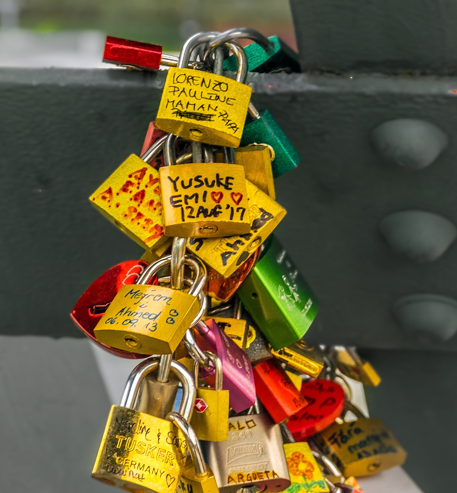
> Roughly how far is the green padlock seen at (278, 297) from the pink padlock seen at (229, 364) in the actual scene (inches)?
2.0in
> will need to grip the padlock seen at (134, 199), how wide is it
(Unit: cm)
3.9cm
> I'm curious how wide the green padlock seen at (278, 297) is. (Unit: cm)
3.4cm
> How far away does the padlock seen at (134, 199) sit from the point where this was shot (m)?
0.353m
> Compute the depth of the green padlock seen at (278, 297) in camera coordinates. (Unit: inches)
15.3in
